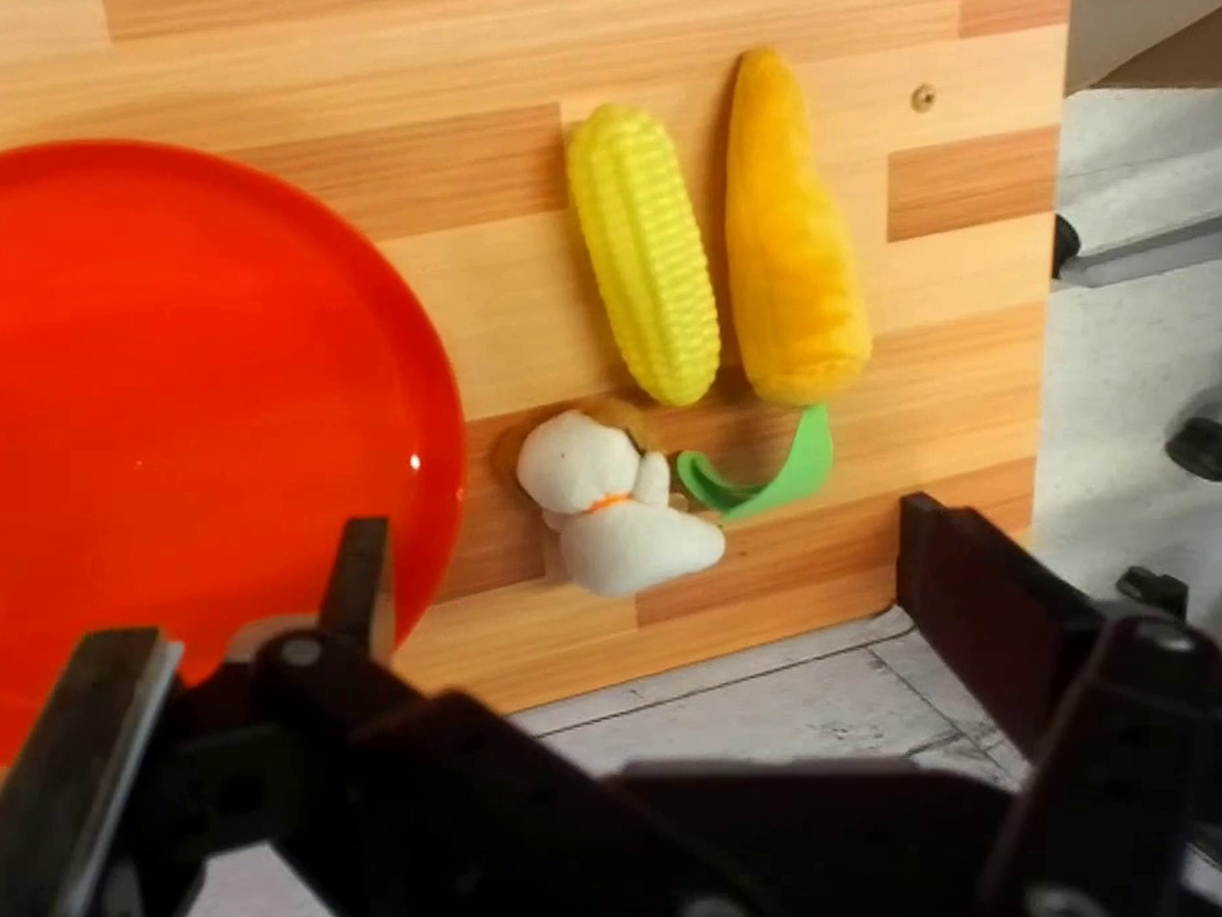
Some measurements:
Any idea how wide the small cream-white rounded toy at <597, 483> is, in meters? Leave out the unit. 0.041
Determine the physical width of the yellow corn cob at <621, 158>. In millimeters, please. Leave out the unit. 31
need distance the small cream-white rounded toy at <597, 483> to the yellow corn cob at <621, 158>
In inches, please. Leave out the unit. 3.8
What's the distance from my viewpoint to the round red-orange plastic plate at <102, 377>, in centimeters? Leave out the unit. 27.5
